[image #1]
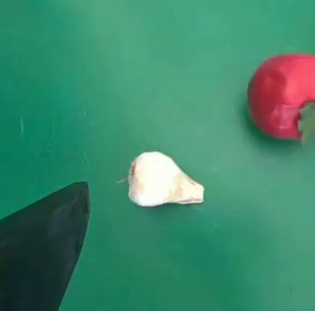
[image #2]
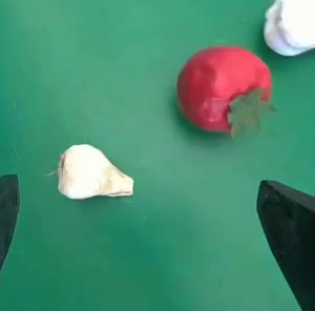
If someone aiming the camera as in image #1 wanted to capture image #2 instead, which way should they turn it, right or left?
Right.

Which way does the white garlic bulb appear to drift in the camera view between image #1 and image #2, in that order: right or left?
Left.

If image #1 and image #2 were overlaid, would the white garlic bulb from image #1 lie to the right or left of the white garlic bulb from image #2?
Right.

